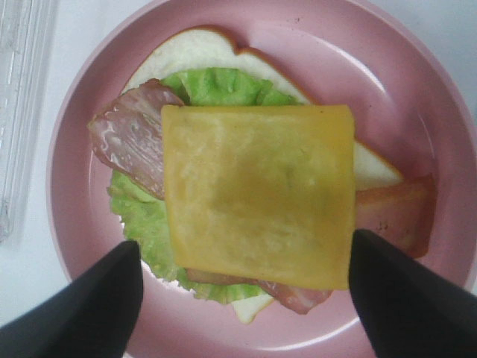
Jaw opening for the yellow cheese slice at [258, 178]?
=> roughly 3.3 in
What depth does the camera see the yellow cheese slice at [258, 178] at?
=> About 6.2 in.
